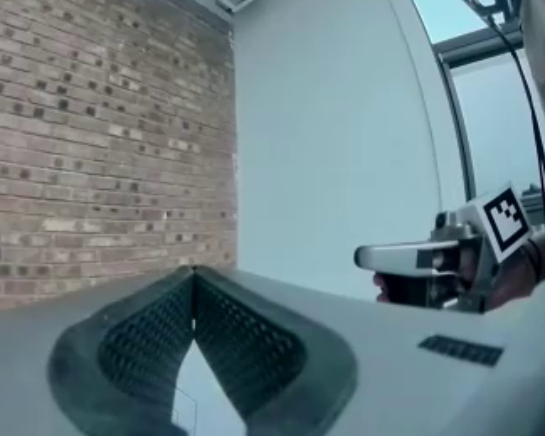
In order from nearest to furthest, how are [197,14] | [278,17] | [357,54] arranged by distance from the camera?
1. [357,54]
2. [197,14]
3. [278,17]

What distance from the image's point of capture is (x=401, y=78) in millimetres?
1084

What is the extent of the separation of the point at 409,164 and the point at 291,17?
3.681 feet

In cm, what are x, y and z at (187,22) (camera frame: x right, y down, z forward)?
(-46.1, -118.6, 119.3)

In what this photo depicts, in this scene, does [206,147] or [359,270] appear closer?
[359,270]

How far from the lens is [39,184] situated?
2.143 feet

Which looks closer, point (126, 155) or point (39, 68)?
point (39, 68)

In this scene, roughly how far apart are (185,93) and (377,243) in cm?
121.2

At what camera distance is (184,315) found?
0.108 meters

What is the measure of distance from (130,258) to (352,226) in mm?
1004

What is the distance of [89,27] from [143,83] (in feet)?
1.237

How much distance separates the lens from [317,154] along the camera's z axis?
1.339 metres

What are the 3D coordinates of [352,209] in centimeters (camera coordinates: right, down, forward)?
(37.5, -3.1, 126.1)

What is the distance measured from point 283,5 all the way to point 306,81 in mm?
624

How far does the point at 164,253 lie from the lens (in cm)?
115.0

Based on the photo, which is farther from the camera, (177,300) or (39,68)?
(39,68)

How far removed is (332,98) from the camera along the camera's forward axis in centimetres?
126.8

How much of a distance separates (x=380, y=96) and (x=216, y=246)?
1.144m

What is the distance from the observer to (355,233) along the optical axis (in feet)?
4.127

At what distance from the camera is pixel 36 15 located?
1.623 feet

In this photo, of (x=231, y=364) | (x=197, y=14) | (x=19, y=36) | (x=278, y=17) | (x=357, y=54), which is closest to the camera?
(x=231, y=364)

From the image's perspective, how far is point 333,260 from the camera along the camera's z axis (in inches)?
51.91

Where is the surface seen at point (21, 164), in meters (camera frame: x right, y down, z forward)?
(-0.843, -0.128, 0.586)
